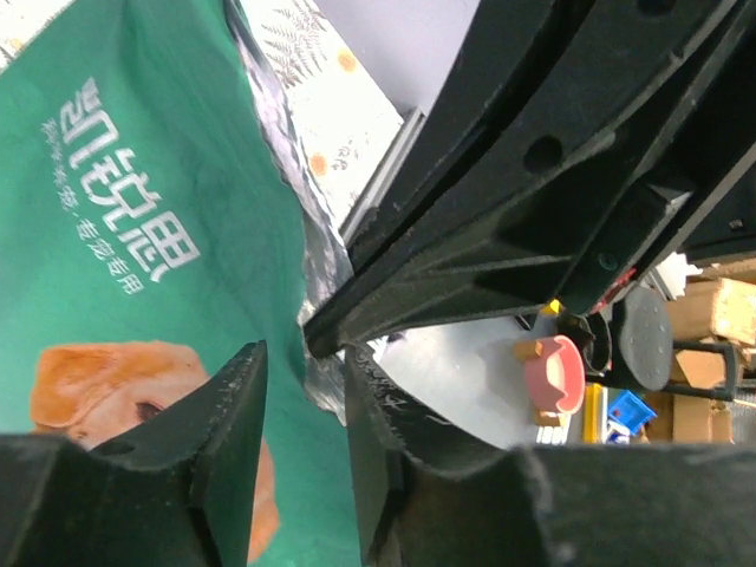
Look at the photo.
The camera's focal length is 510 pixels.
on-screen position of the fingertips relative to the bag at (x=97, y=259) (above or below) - Below.
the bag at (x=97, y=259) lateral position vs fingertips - 6.7 cm left.
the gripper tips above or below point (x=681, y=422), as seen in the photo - Above.
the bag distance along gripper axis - 3.0 cm.
